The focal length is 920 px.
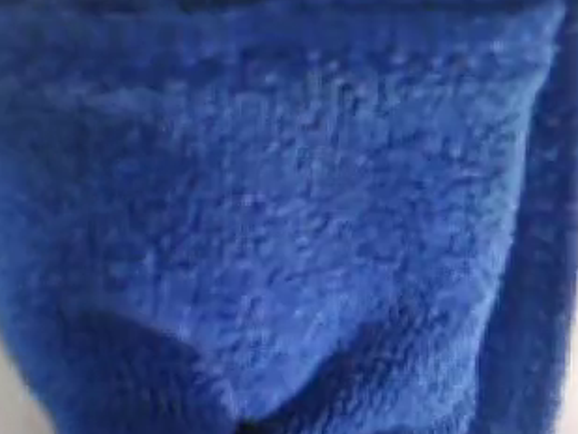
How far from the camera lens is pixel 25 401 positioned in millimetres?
132

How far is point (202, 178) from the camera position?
0.099 meters

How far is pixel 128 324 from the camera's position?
10.1 centimetres

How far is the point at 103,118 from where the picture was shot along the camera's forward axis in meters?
0.095

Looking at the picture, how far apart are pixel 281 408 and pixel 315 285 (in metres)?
0.016

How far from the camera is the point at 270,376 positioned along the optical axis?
4.34 inches

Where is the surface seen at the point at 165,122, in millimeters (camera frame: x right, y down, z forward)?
(-13, -10, 95)

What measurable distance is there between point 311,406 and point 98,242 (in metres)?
0.036

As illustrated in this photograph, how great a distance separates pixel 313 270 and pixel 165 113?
0.091 ft

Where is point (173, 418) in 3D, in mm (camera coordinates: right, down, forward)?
(-13, 22, 100)

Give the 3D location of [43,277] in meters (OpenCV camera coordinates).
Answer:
(-0.027, 0.007, 0.100)

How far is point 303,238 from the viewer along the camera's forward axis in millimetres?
108

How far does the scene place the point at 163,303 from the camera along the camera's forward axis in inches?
4.00

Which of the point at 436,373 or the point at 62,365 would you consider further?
the point at 436,373

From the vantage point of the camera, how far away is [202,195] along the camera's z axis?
100 millimetres

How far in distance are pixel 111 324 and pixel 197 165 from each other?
0.020 metres

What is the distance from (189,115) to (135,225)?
13mm

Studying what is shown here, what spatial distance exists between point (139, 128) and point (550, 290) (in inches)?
3.12

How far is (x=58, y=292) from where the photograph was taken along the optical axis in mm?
100
